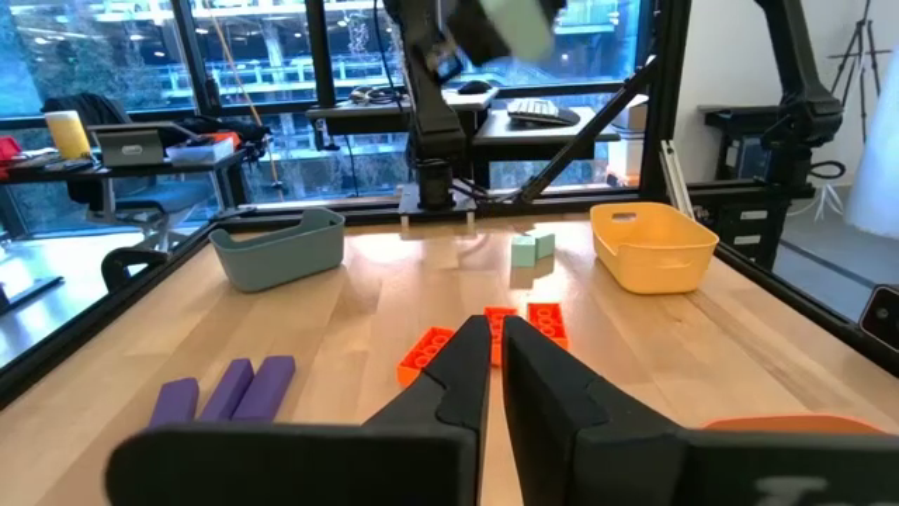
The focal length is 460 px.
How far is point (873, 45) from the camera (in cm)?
303.6
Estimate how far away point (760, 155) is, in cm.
315.5
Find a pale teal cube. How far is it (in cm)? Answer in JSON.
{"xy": [523, 243], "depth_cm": 56.8}
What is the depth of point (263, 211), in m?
0.79
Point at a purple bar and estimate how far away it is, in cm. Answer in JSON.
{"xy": [260, 402], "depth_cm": 34.1}
